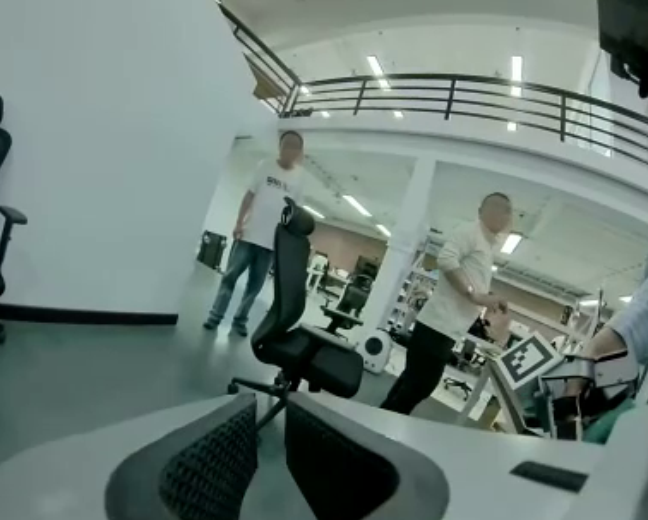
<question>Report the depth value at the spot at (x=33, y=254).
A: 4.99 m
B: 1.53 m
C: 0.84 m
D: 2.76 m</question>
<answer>C</answer>
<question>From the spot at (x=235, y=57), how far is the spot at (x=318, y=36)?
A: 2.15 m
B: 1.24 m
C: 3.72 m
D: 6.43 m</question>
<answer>C</answer>
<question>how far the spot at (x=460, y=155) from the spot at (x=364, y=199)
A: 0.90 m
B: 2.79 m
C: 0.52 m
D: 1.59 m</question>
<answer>B</answer>
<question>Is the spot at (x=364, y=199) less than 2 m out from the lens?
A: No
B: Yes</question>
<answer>A</answer>
